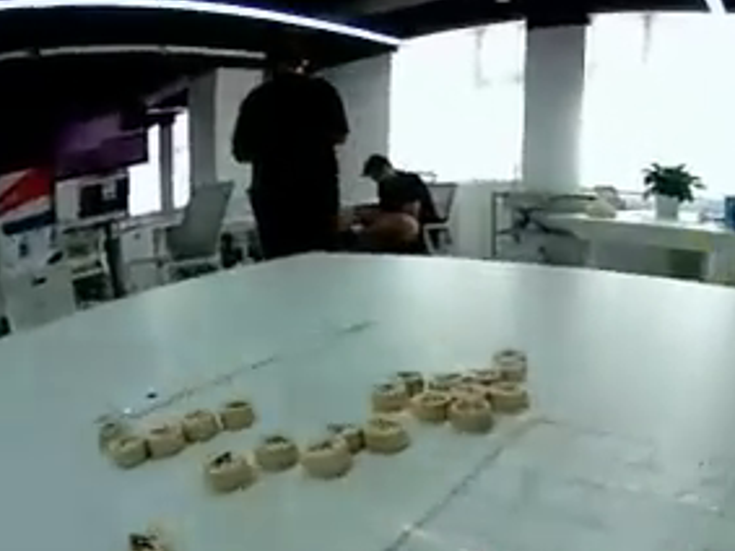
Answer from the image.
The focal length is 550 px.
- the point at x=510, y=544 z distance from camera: 8.1 inches
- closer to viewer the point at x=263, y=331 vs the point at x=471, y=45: The point at x=263, y=331
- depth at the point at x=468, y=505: 9.5 inches
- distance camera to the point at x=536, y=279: 31.6 inches
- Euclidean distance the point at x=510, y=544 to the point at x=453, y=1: 213.7 inches
